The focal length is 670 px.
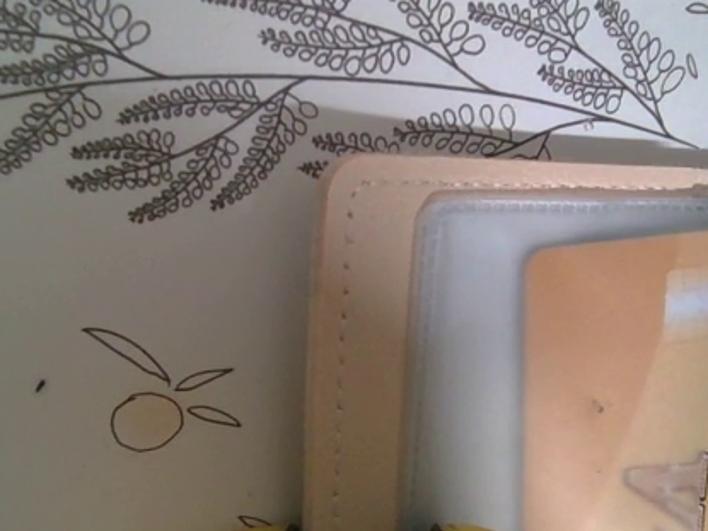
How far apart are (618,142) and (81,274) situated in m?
0.077

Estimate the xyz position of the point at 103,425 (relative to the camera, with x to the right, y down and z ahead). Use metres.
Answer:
(-0.031, 0.020, 0.079)

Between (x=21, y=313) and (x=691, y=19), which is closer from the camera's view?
(x=21, y=313)

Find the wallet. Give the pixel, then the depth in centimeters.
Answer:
(372, 326), 8.2 centimeters

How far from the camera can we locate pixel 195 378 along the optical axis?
8.3 cm

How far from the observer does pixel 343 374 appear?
82 millimetres

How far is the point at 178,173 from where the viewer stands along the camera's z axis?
0.257ft

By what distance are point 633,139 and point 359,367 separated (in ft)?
0.180

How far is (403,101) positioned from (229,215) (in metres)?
0.027

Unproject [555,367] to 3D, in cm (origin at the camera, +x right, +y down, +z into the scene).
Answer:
(2.8, 1.4, 9.2)

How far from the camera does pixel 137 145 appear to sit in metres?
0.076

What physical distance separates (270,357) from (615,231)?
51 mm

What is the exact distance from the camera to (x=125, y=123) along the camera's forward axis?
75mm

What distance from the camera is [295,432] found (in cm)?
8.8

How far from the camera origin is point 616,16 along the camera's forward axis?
0.314ft

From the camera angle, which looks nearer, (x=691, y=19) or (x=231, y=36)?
(x=231, y=36)

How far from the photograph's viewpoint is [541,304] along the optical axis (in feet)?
0.296
